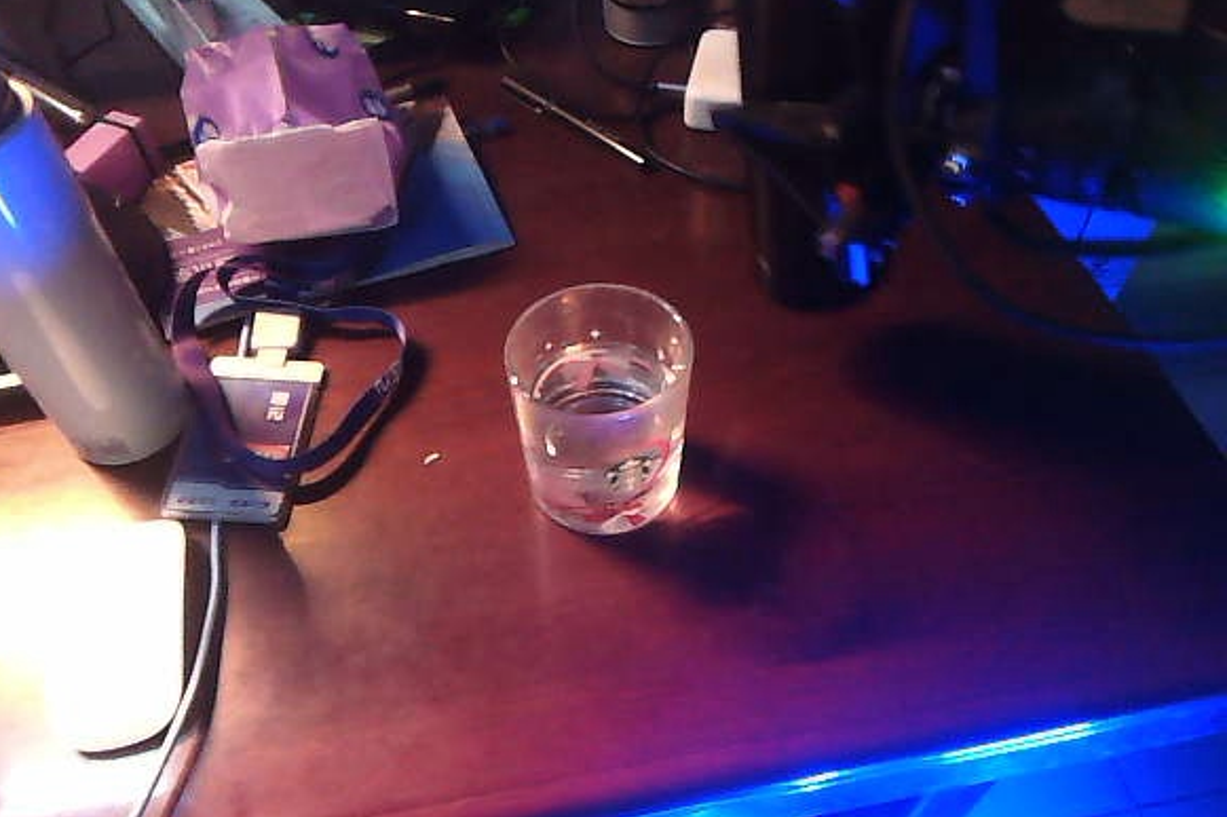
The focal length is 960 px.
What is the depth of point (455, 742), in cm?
39.4
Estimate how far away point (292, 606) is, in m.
0.43
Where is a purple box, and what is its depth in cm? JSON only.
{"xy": [288, 134], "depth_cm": 49.6}
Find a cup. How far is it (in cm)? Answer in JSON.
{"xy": [598, 408], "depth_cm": 41.5}
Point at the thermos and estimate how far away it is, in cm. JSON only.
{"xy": [805, 186], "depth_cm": 35.9}
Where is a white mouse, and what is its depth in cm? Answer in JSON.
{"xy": [119, 630], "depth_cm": 42.4}
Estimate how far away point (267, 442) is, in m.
0.49
